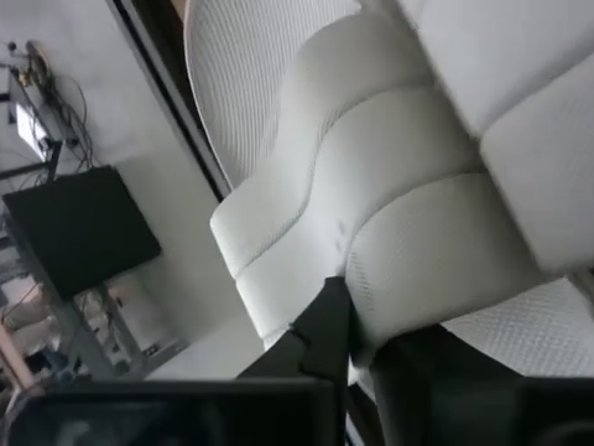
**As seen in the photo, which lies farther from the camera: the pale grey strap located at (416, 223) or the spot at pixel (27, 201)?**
spot at pixel (27, 201)

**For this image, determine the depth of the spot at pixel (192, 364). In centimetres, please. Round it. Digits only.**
288

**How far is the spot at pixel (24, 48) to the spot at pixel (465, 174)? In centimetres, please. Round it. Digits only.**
321

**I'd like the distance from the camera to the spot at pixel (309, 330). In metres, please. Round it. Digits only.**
0.07

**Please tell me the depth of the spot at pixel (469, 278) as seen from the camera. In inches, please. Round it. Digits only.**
3

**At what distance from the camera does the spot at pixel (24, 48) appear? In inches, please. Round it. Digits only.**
101

